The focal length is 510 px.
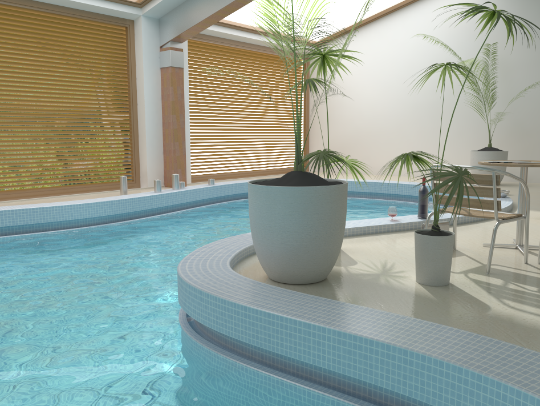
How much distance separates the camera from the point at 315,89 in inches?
153

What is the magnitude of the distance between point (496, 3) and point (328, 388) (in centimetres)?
1000

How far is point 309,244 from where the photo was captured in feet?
10.1

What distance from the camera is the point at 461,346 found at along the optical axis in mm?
2088

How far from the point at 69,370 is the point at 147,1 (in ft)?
24.6

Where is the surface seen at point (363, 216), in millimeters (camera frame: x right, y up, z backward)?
(1399, -205, -7576)

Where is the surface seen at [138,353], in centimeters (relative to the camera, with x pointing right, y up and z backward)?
(-74, -84, -283)

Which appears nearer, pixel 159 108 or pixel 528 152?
pixel 159 108

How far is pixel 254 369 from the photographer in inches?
104

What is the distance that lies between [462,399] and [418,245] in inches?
55.1

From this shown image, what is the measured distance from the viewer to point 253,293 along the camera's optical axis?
2813 millimetres

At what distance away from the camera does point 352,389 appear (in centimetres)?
239

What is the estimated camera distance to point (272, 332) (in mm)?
2521

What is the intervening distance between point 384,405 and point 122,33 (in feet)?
28.0

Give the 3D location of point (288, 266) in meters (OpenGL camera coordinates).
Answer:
(0.12, -0.39, -3.15)

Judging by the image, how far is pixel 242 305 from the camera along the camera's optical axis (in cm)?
264

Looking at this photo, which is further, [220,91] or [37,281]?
[220,91]

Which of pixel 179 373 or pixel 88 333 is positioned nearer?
pixel 179 373

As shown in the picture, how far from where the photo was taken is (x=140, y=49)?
29.5ft

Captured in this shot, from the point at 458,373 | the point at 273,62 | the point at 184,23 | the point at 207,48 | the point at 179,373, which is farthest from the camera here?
the point at 273,62

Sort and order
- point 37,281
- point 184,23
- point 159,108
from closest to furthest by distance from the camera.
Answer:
point 37,281 → point 184,23 → point 159,108

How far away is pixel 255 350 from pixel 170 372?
0.46 metres

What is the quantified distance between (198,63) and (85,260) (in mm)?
6549
